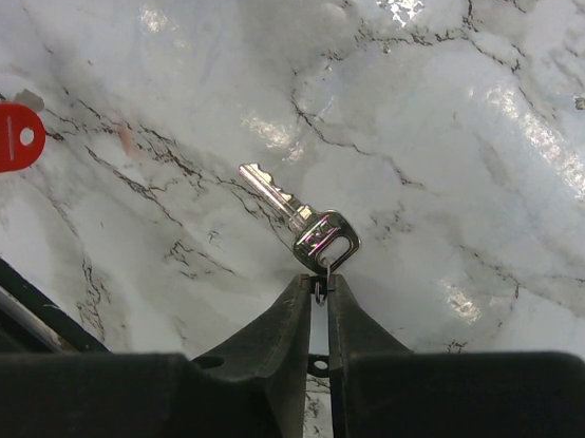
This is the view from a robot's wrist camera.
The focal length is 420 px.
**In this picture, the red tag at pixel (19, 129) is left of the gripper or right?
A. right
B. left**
B

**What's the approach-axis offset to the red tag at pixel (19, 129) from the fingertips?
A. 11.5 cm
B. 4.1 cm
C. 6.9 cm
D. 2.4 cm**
B

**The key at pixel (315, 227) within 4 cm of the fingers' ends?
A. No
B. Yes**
B

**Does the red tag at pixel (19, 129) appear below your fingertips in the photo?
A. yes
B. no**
B

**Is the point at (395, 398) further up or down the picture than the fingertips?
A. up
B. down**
B

